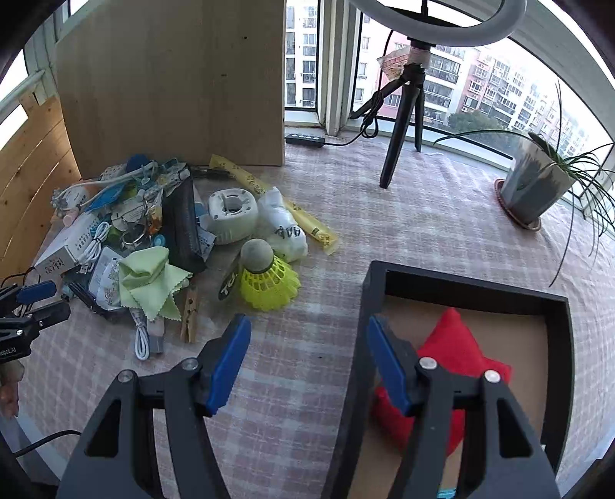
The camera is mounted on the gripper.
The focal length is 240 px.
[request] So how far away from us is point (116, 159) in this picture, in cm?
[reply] 33.6 centimetres
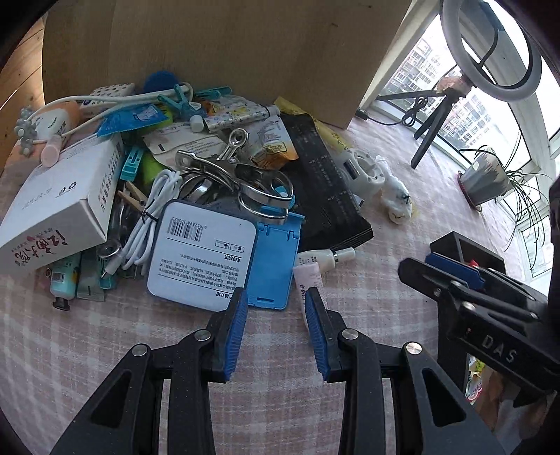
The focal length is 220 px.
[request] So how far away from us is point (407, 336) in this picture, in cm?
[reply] 19.0 centimetres
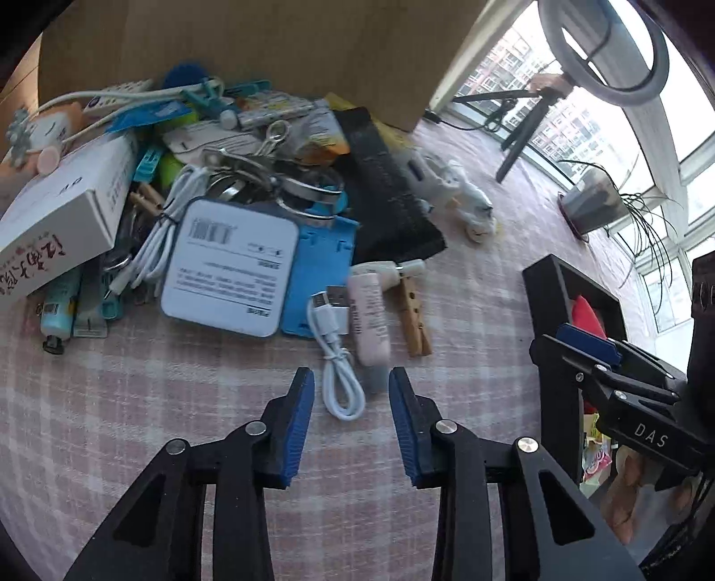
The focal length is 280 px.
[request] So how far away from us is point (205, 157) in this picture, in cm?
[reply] 14.8 centimetres
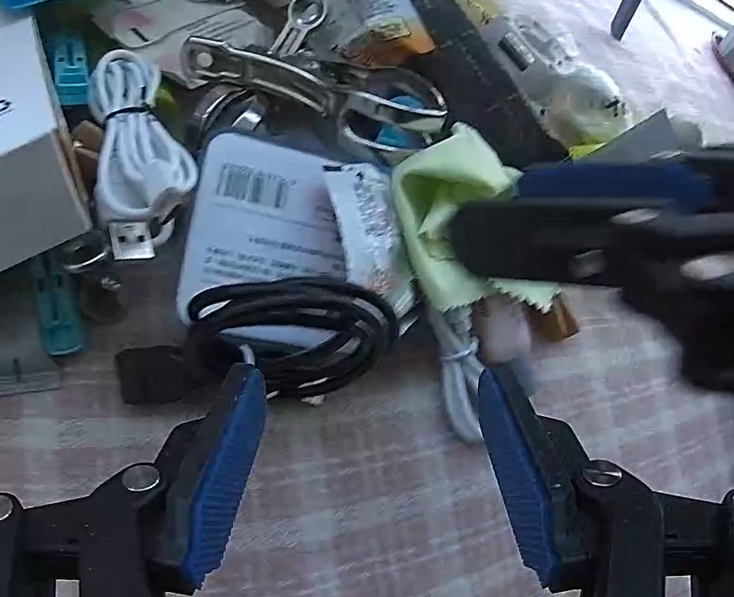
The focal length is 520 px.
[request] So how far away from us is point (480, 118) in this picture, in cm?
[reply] 21.4 centimetres
